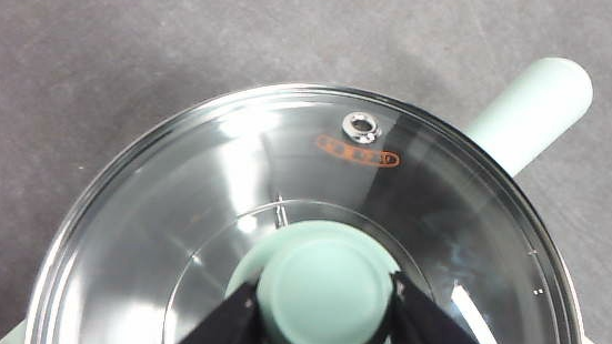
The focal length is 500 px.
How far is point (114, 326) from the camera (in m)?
0.159
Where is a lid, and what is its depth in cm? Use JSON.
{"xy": [178, 218], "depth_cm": 17.1}
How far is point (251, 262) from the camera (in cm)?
12.4
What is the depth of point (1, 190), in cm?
29.9
